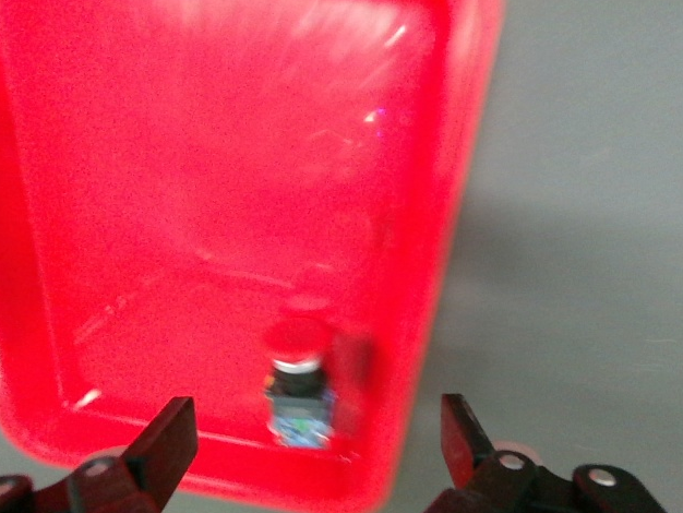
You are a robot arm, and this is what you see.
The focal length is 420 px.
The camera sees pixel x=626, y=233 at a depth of 21.8cm.
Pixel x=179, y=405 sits 14.1cm from the camera.
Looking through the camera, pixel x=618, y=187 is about 21.1cm away.
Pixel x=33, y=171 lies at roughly 24.2cm from the camera.
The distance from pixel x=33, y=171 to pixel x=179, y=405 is 18.6cm.
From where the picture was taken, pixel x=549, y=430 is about 26.7cm away.
